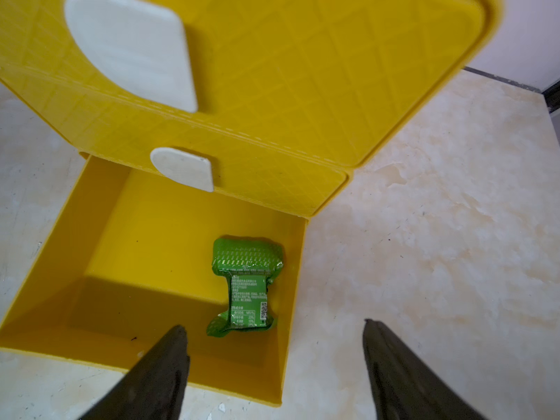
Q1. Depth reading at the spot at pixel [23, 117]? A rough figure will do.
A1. Somewhere near 10 in.

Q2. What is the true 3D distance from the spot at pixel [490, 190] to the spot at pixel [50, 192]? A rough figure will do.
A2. About 21 in, straight-line.

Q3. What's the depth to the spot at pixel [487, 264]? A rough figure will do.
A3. It's about 12 in away.

